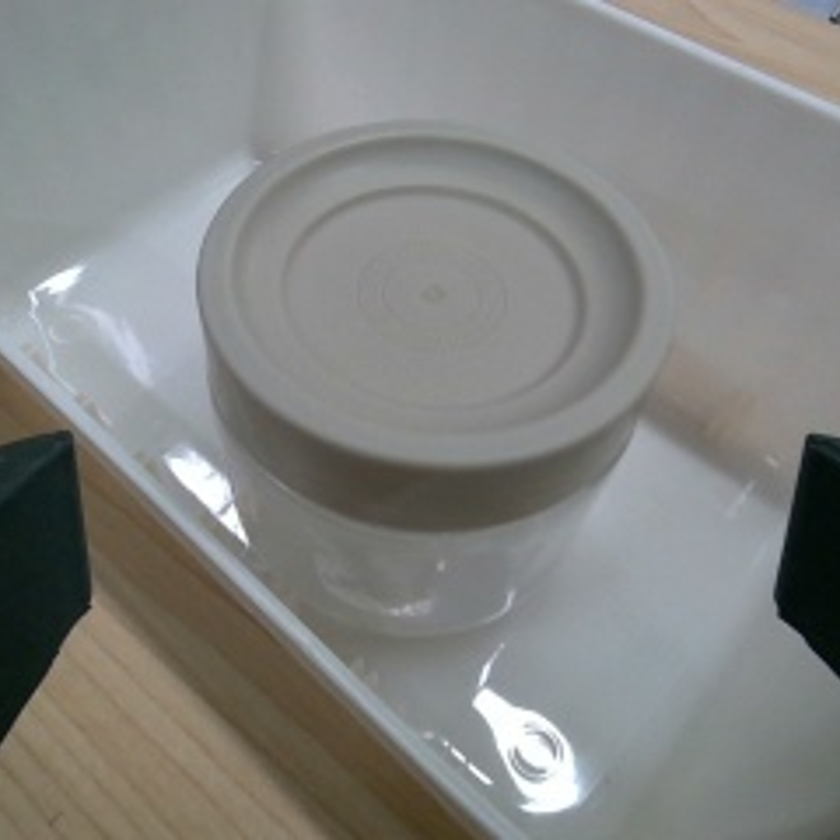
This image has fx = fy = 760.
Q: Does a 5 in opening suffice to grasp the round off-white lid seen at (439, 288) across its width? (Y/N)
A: Y
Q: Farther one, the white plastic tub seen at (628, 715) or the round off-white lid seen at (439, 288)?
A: white plastic tub
